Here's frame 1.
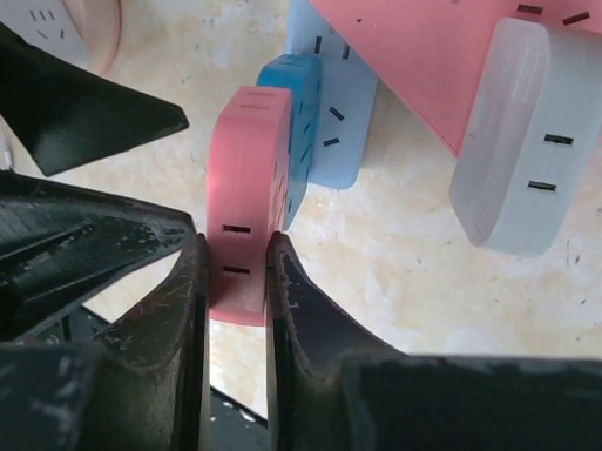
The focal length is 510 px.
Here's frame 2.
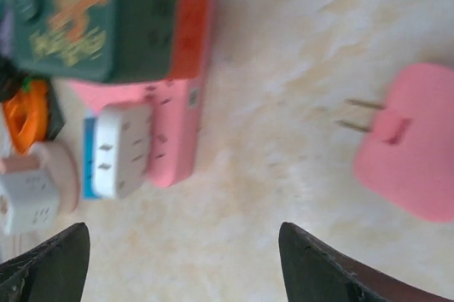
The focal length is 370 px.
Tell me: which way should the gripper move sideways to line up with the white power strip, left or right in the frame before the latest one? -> right
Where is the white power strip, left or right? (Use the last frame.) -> left
